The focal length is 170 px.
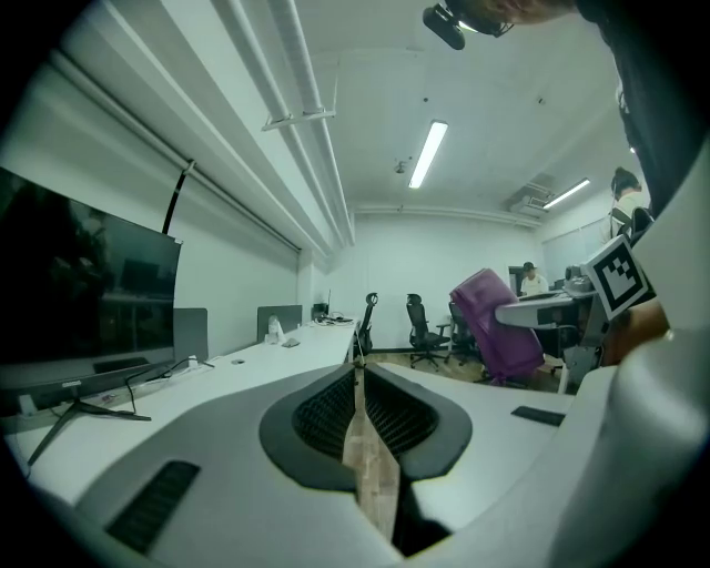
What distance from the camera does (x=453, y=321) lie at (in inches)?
102.92

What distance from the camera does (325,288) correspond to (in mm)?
3100

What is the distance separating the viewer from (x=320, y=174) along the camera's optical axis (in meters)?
1.956

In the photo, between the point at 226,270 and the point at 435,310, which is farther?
the point at 435,310

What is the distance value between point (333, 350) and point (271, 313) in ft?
1.641

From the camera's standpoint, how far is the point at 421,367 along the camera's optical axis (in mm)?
2286

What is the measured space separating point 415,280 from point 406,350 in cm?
136.6

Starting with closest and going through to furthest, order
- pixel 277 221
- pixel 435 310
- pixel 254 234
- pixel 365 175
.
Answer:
pixel 254 234 → pixel 277 221 → pixel 365 175 → pixel 435 310

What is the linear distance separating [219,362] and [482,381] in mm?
2537

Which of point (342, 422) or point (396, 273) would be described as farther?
point (396, 273)

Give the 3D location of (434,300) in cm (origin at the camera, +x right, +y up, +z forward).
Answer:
(152.2, -33.8, 311.9)

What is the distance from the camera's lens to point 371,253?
3.307m

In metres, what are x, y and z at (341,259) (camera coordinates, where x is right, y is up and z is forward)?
(-0.318, 0.482, 3.326)

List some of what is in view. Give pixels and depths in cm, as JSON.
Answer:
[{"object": "cloth", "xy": [496, 324], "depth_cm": 18.2}]

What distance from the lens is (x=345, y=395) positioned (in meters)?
0.091

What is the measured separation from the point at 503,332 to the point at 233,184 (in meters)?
1.402

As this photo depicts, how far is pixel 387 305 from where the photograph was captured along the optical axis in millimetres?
3158

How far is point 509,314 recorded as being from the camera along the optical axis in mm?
164
